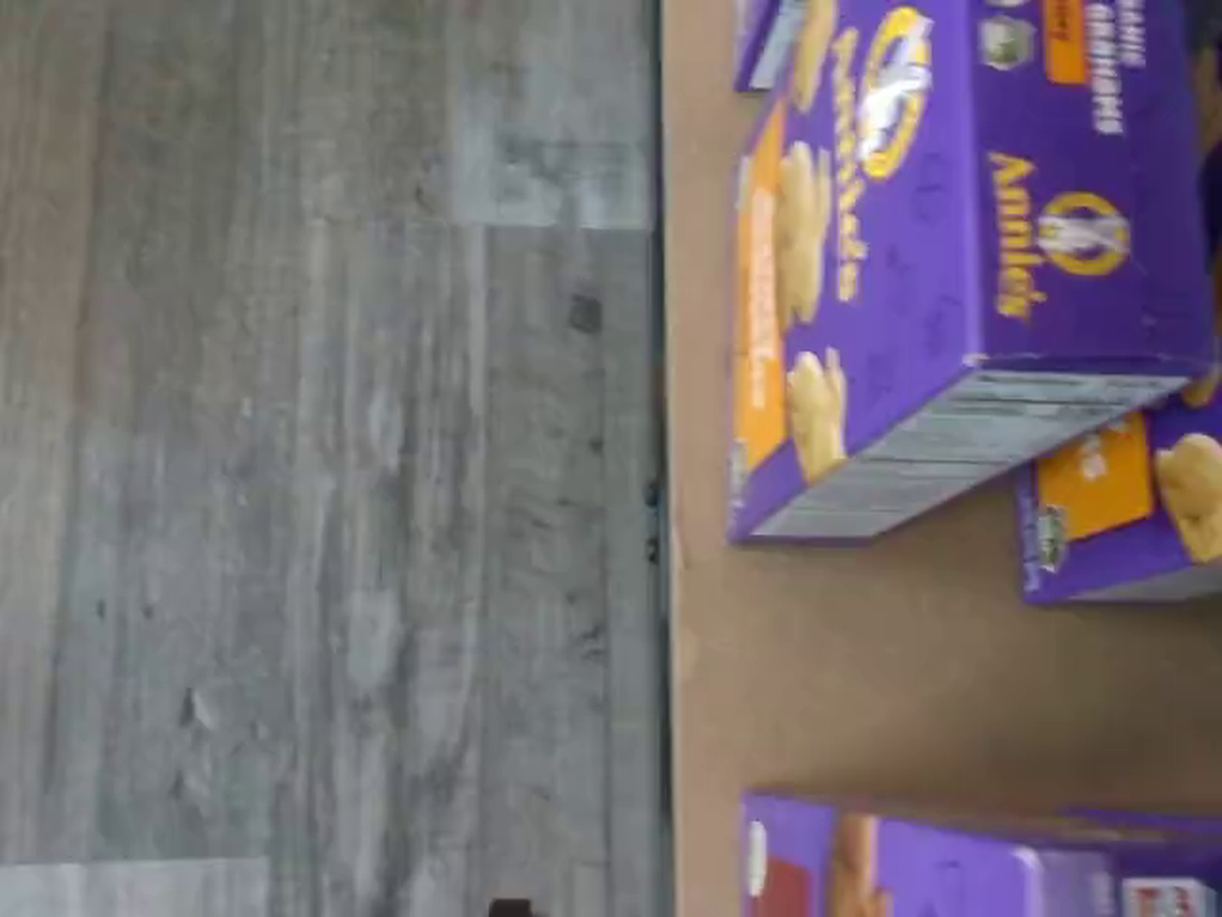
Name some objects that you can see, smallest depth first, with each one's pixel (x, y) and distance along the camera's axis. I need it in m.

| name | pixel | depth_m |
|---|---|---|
| purple cracker box | [970, 234] | 0.207 |
| purple cracker box | [800, 858] | 0.301 |
| purple cracker box | [1131, 509] | 0.334 |

